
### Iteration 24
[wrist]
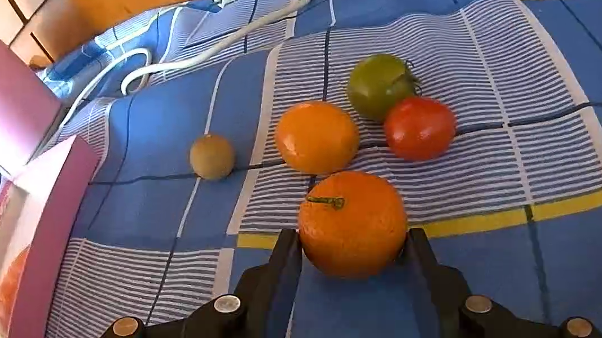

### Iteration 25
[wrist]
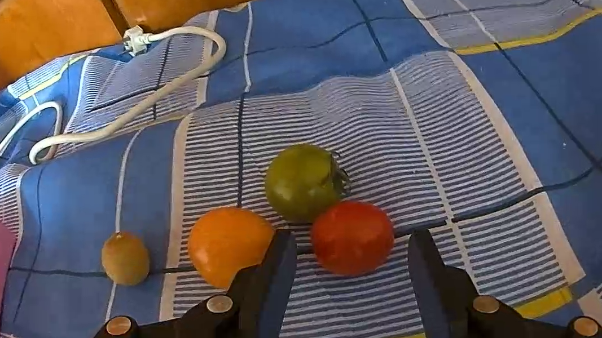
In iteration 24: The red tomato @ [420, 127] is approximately 30 mm in width.
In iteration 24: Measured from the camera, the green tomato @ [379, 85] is 159 mm away.
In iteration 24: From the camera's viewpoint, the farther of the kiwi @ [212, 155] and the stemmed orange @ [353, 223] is the kiwi.
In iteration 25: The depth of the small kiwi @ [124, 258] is 133 mm.
